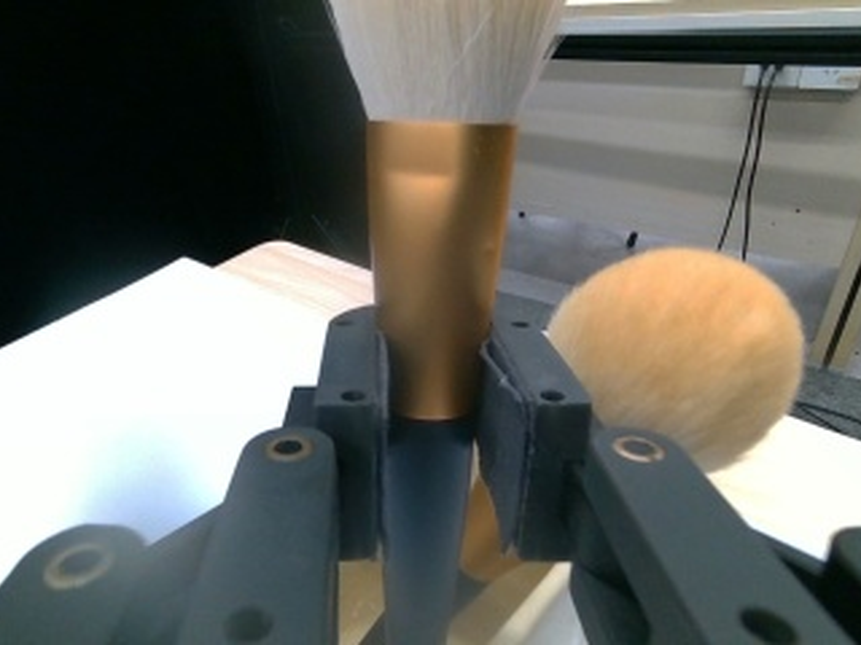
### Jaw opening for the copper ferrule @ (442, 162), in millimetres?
16 mm

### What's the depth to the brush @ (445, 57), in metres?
0.064 m

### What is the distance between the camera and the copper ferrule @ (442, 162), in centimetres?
6.8 cm

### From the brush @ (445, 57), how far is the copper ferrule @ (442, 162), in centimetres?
1.1 cm

